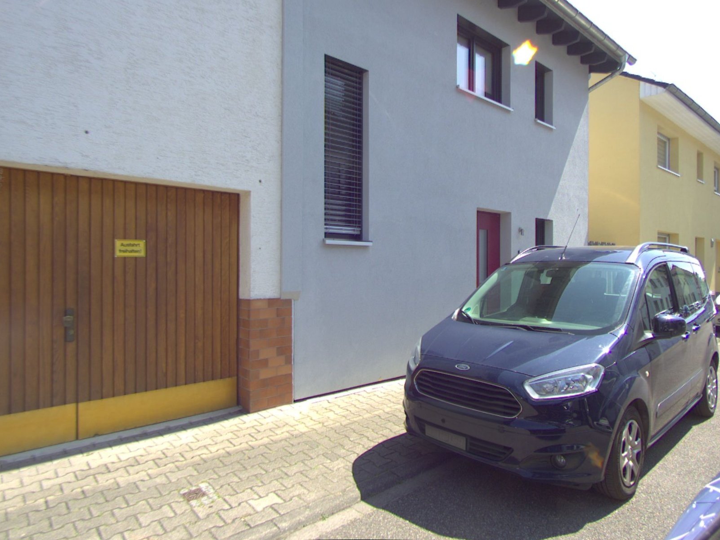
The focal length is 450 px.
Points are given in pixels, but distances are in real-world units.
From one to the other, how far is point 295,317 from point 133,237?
1777 mm

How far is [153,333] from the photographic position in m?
4.18

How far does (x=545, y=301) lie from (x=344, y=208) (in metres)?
2.66

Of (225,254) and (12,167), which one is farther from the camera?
(225,254)

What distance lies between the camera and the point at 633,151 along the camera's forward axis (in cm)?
1139

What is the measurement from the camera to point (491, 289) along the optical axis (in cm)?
438

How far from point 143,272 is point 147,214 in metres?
0.52

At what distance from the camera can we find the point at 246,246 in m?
4.68

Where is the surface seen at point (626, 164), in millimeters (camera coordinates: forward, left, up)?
(11542, -6908, 2630)

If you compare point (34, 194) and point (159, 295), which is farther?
point (159, 295)

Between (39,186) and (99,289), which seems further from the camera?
(99,289)

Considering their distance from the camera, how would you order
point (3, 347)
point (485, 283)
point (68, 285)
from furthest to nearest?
point (485, 283) → point (68, 285) → point (3, 347)

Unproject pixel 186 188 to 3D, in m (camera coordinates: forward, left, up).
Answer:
(4.38, 1.70, 0.77)

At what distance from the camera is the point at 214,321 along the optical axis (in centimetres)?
458

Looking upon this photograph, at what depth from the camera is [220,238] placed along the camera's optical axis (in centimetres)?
463

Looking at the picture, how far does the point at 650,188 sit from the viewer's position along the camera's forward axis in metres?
11.7

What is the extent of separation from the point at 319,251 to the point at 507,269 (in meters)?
2.05

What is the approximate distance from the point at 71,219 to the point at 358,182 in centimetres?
314

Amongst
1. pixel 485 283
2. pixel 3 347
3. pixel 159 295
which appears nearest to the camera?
pixel 3 347

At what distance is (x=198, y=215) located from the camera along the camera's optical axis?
447 cm

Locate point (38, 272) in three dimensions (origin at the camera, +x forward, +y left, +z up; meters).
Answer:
(3.62, 2.60, -0.02)

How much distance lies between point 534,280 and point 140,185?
408cm

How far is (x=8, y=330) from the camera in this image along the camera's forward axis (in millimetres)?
3484
